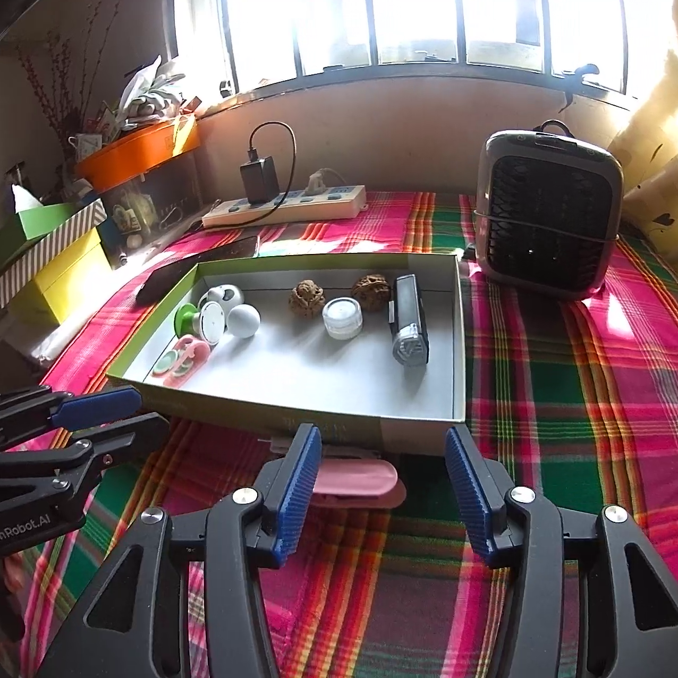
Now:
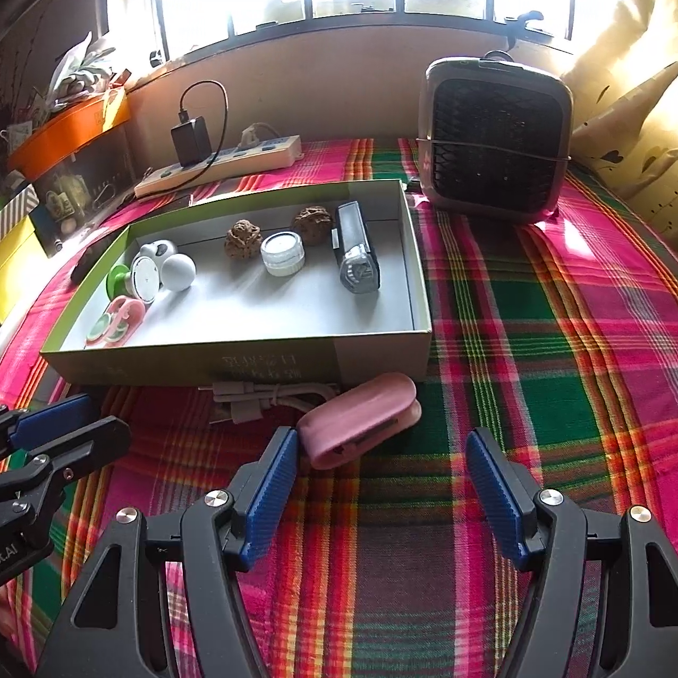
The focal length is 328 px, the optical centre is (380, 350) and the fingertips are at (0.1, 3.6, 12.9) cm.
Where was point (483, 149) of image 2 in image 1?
[535, 229]
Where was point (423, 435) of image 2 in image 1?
[446, 503]
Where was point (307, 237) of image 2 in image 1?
[366, 304]
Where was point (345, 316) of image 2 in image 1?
[394, 388]
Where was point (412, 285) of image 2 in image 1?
[457, 365]
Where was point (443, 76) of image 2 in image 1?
[501, 152]
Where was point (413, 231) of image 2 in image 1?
[462, 310]
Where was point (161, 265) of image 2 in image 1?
[227, 312]
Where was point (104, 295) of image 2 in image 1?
[171, 329]
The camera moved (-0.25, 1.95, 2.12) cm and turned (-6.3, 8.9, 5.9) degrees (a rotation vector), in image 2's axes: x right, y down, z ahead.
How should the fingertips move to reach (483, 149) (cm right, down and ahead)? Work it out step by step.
Same point in image 1: (535, 229)
Lens distortion: too large to triangulate
Estimated depth ~ 19.3 cm
Right of the camera ~ 7.4 cm
Down from the camera ~ -14.3 cm
From the fingertips = (right, down, depth) - fingertips = (7.4, -14.3, 19.3) - (0.1, 3.6, 12.9) = (7.3, -17.9, 6.4) cm
If I closed now, would that point be between the fingertips? no
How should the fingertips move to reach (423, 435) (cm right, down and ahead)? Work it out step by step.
Same point in image 1: (446, 503)
Lens distortion: too large to triangulate
Estimated depth ~ 13.2 cm
Right of the camera = (x - centre x) * depth / focal length = (423 - 380) * 13.2 / 328 = 1.7 cm
Down from the camera = (y - centre y) * depth / focal length = (435 - 350) * 13.2 / 328 = 3.4 cm
From the fingertips = (right, down, depth) - fingertips = (1.7, 3.4, 13.2) - (0.1, 3.6, 12.9) = (1.6, -0.2, 0.3) cm
If I closed now, would that point be between the fingertips? yes
